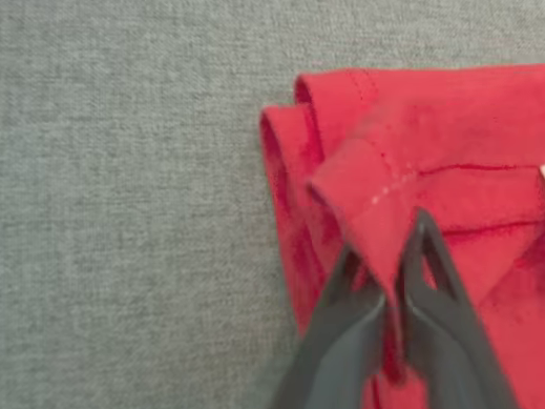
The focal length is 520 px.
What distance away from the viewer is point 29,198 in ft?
0.416

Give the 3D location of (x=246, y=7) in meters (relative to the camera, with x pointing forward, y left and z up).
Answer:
(0.147, 0.007, 0.055)

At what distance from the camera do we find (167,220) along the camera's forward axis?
0.129 meters

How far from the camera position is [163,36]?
14.2 cm

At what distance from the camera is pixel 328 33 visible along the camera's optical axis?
0.148 m

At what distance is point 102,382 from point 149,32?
86mm

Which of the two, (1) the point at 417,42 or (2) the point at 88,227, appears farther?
(1) the point at 417,42

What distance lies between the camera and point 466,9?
6.19 inches

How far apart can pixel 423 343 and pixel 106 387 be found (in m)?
0.075

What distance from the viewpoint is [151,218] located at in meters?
0.128

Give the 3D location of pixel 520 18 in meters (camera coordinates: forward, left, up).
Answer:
(0.160, -0.083, 0.063)

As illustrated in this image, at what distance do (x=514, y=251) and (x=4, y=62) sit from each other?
13.4 centimetres

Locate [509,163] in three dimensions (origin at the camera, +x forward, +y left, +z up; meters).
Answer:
(0.124, -0.061, 0.011)

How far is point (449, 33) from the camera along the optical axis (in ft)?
0.504

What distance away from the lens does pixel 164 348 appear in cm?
12.2

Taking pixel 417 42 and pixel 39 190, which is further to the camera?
pixel 417 42

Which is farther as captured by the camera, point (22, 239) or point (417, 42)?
point (417, 42)

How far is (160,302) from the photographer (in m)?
0.124

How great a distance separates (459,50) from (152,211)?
0.333 feet
